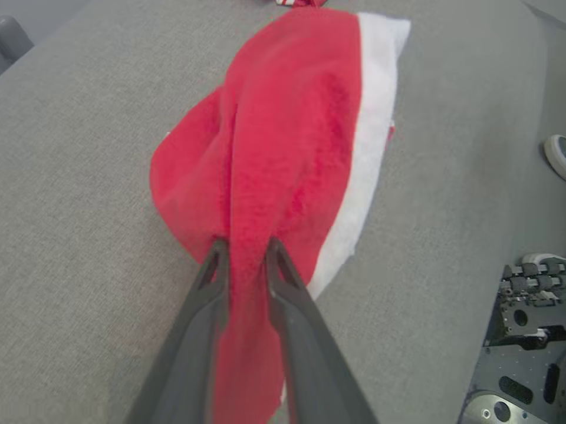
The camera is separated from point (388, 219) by 24 cm.
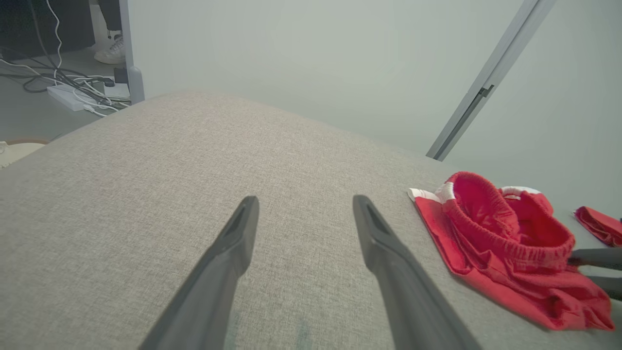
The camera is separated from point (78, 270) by 15 cm.
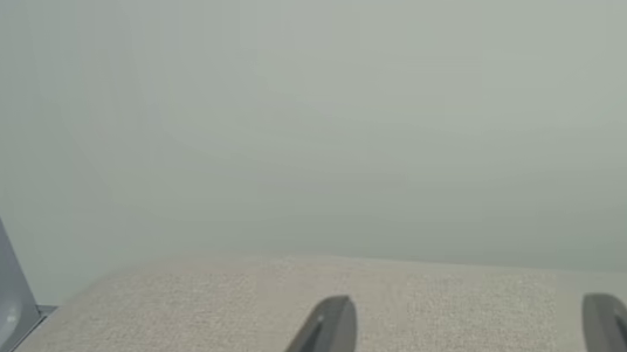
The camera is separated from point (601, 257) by 69 cm.
